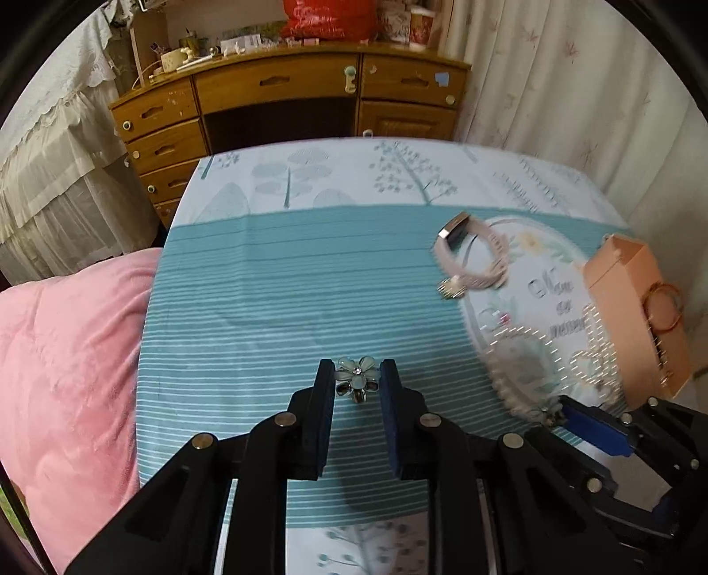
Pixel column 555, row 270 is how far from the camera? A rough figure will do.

21 cm

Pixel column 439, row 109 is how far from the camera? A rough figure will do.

70 cm

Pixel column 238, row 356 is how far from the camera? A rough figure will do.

16 cm

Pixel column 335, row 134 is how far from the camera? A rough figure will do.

77 cm

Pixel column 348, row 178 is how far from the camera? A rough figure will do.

25 cm

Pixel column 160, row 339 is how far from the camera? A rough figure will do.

16 cm

